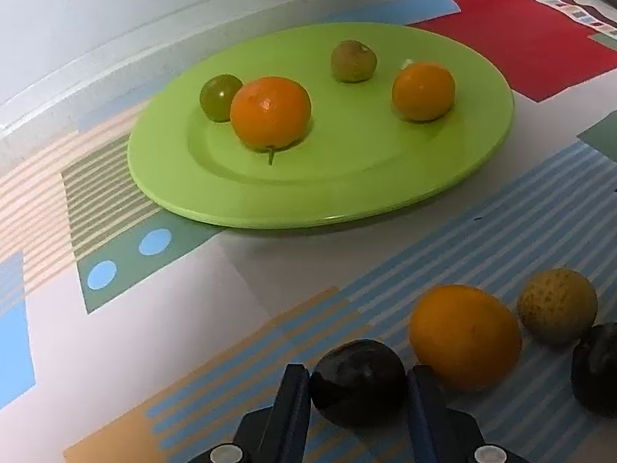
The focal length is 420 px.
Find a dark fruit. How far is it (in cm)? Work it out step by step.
Position in the image: (358, 383)
Opposite edges: (352, 341), (364, 428)
Size in pixels = √((364 − 352)² + (428 − 341)²) = 88 px
Physical size ≈ 2.5 cm
Depth = focal length × physical size ÷ size in pixels = 420 × 2.5 ÷ 88 = 11.9 cm
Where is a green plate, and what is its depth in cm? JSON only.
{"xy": [334, 210], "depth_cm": 15.8}
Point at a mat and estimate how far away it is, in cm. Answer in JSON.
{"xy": [240, 285], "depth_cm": 16.2}
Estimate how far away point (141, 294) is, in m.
0.16
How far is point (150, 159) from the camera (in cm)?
19.3
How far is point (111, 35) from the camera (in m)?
0.23
